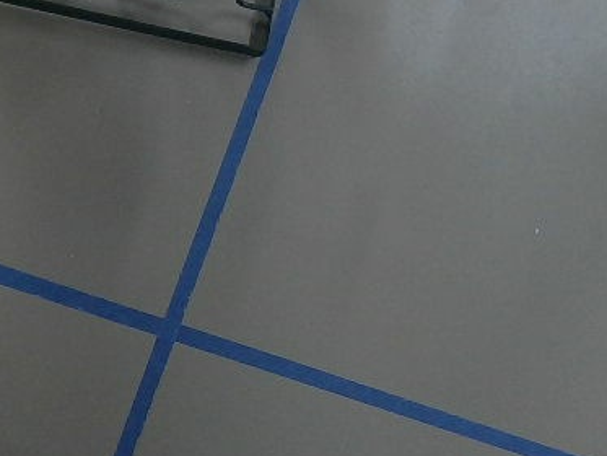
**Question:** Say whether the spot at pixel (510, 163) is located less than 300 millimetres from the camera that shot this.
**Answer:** No.

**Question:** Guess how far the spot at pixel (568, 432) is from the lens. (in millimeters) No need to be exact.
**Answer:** 475

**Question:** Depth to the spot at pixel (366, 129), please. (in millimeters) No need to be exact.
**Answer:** 466

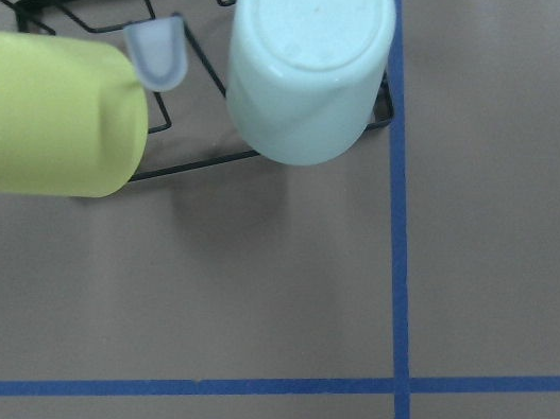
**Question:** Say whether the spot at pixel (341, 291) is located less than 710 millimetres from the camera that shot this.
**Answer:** Yes.

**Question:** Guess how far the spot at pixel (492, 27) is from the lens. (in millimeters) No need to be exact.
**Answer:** 331

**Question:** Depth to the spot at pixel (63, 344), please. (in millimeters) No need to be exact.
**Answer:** 330

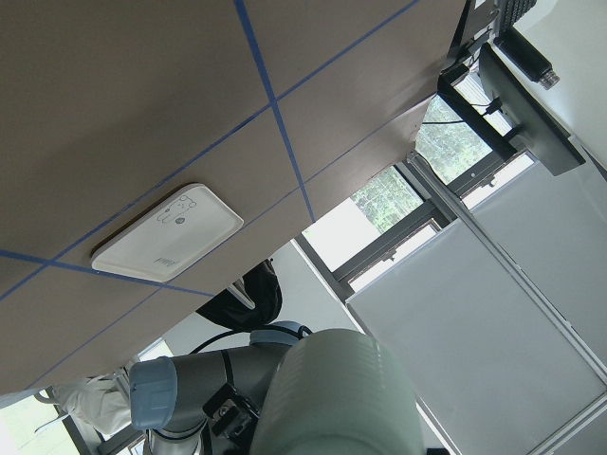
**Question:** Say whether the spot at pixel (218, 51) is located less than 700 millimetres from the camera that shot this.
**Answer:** Yes.

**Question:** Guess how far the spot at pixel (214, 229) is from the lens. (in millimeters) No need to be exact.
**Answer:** 914

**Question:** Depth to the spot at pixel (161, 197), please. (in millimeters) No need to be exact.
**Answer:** 675

